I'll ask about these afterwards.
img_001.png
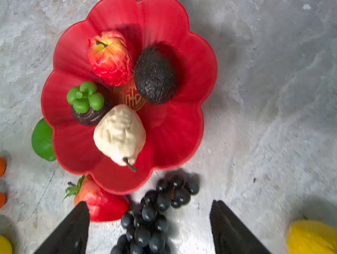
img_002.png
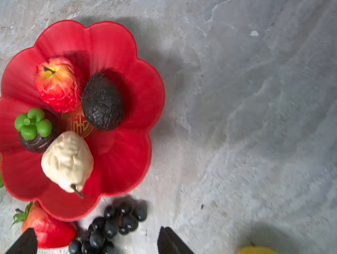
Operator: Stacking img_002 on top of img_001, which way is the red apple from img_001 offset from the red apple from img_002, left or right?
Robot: Right.
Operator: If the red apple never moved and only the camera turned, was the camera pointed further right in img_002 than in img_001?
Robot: Yes.
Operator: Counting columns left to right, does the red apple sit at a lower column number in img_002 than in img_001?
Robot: Yes.
